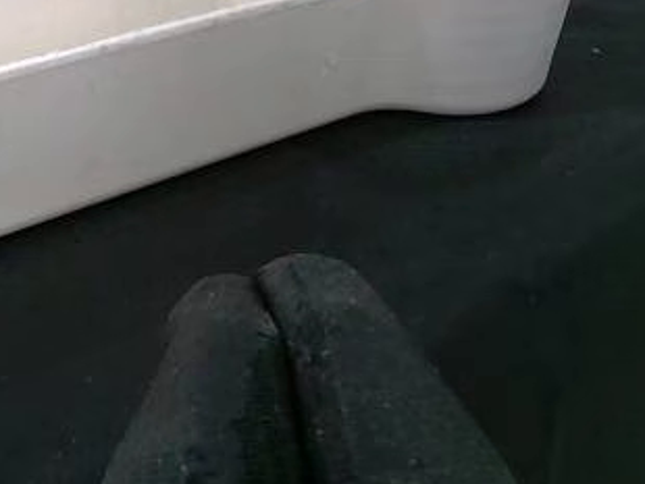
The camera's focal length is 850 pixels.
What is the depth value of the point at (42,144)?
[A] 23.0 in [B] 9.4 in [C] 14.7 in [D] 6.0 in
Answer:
D
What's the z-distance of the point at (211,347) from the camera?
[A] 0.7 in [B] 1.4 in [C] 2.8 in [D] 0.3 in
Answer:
C
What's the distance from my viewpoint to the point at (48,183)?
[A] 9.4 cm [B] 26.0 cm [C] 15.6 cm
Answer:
C
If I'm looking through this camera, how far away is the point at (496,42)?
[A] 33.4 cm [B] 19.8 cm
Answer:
B
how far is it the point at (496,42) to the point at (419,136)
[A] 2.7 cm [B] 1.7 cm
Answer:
A
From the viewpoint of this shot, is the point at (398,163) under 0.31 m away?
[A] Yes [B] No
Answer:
A
